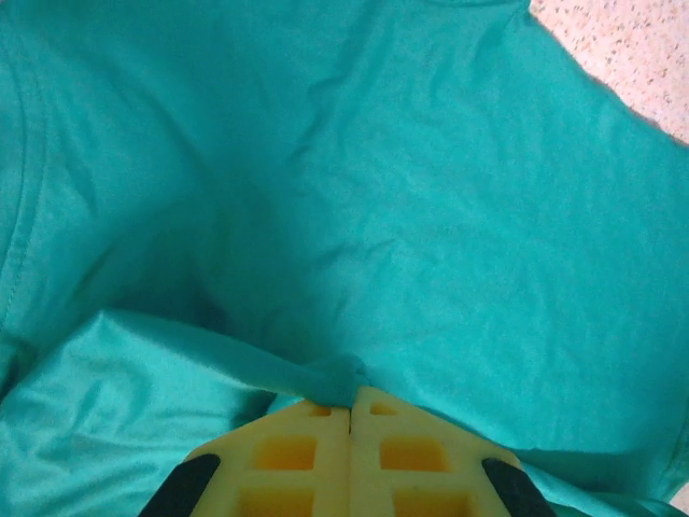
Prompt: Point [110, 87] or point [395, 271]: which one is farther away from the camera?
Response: Point [395, 271]

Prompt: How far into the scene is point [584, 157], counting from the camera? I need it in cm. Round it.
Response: 27 cm

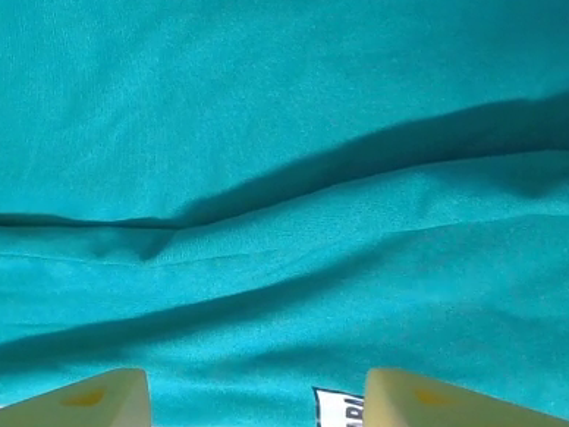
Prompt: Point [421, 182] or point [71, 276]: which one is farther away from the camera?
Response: Point [71, 276]

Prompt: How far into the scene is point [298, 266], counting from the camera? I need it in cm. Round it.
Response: 18 cm

